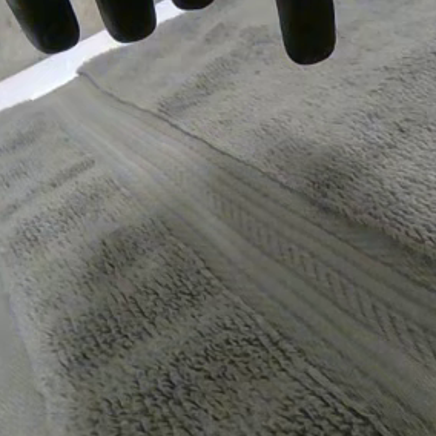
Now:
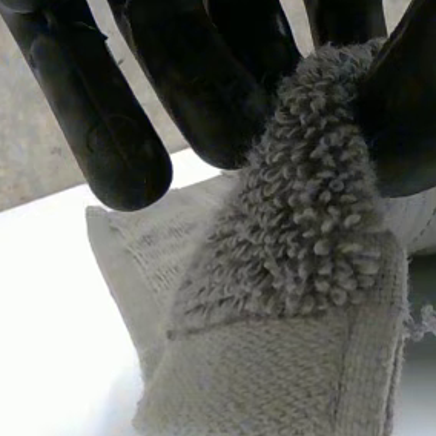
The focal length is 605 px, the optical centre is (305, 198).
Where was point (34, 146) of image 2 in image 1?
out of view
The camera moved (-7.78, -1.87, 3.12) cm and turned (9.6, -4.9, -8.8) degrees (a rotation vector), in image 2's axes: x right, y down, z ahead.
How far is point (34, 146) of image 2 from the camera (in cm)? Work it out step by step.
In image 1: out of view, so can't triangulate
Depth by eye ≈ 55.9 cm
